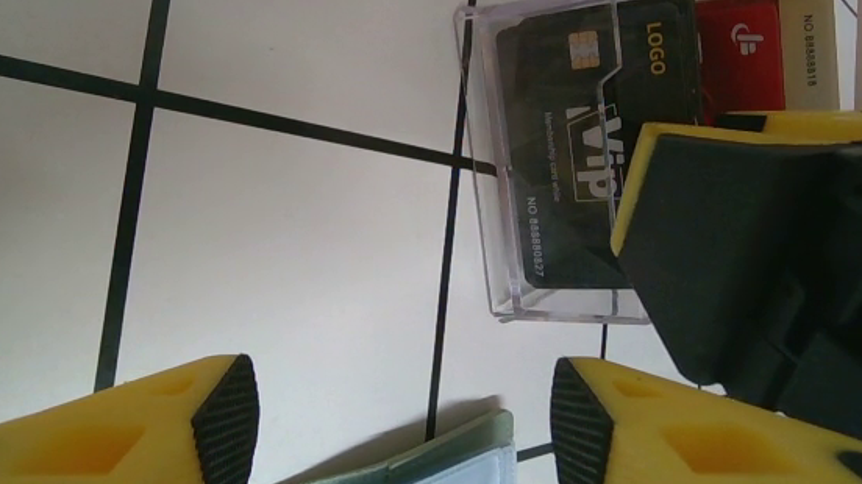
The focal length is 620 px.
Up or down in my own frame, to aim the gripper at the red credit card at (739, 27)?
In the gripper's own frame, the vertical direction toward the red credit card at (739, 27) is up.
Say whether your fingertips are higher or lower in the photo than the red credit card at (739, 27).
In the photo, the fingertips appear lower than the red credit card at (739, 27).
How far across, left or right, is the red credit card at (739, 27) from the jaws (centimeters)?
With respect to the gripper tips, the lateral displacement of the red credit card at (739, 27) is 11.0 centimeters right.
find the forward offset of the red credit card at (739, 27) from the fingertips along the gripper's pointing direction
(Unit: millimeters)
Counting only the direction the gripper points, the red credit card at (739, 27) is ahead of the jaw tips by 129 millimeters.
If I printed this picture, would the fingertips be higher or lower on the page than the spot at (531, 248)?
In the picture, the fingertips appear lower than the spot at (531, 248).
